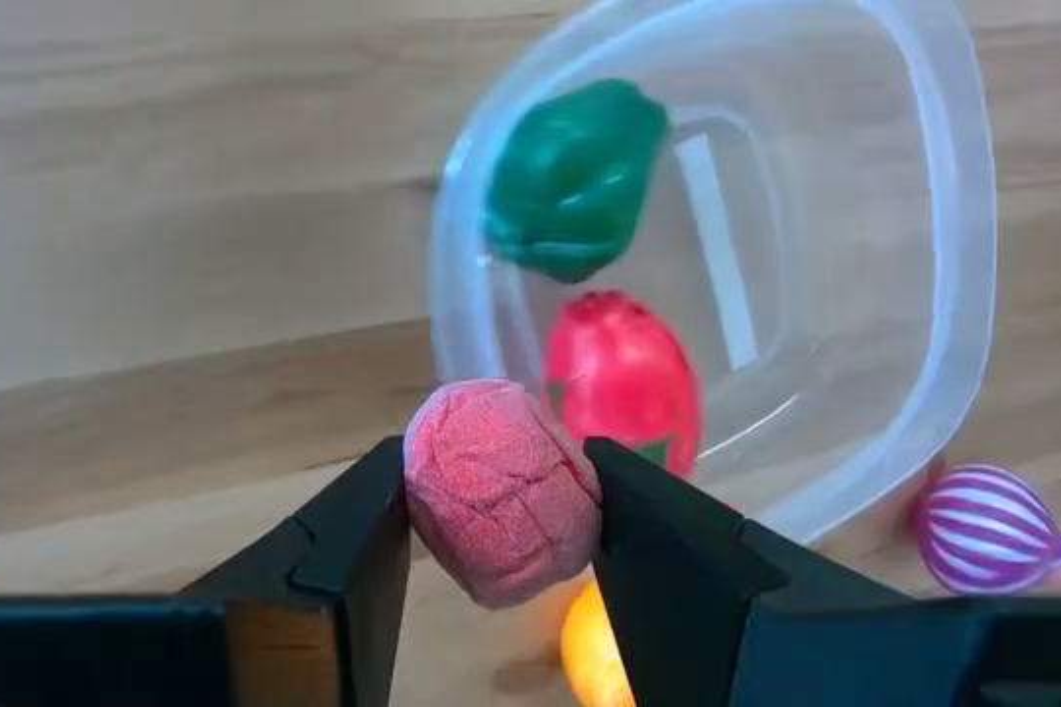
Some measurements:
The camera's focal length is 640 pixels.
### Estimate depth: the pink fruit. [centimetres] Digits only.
8.6

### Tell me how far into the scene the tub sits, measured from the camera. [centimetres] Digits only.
26.6

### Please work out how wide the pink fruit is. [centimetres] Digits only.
3.2

